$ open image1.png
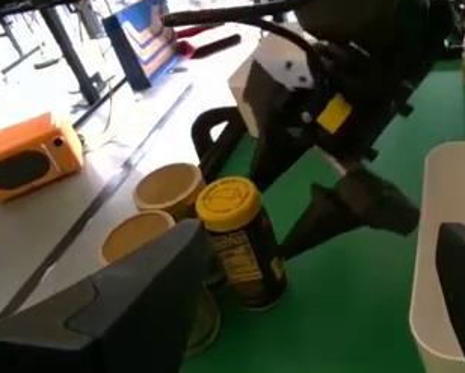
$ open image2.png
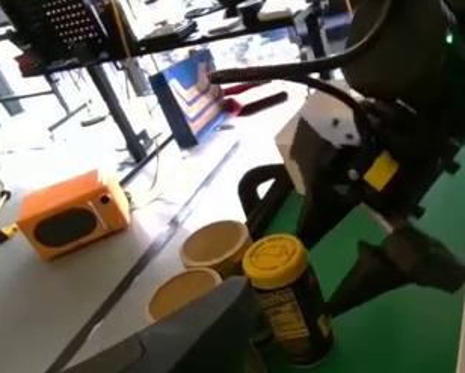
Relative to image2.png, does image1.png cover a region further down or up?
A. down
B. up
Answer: A
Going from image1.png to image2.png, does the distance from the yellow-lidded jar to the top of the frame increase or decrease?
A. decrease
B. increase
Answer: B
